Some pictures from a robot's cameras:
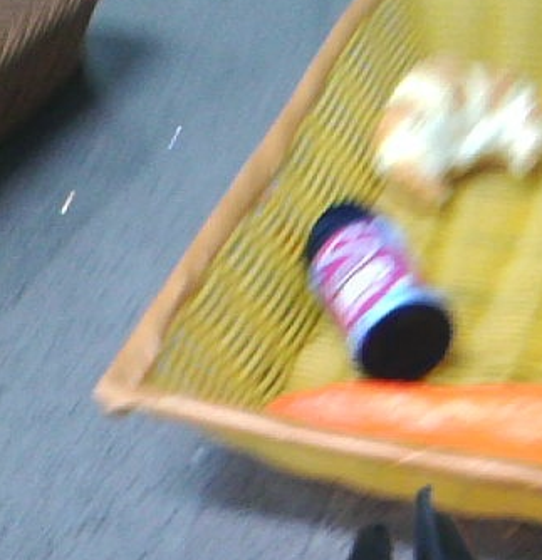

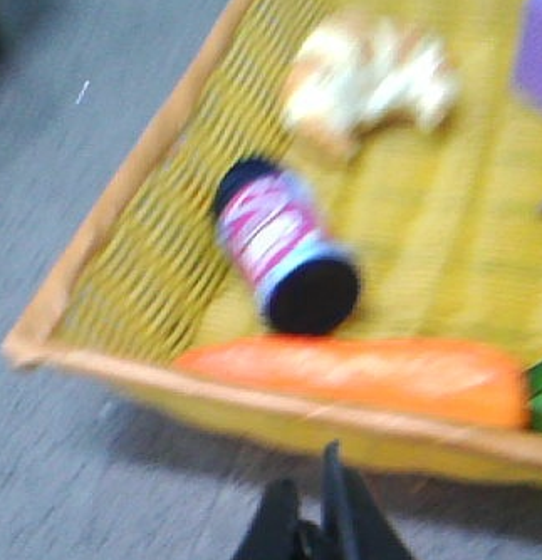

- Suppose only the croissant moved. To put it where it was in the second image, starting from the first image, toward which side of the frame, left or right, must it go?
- left
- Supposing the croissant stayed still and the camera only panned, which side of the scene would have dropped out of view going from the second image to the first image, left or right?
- right
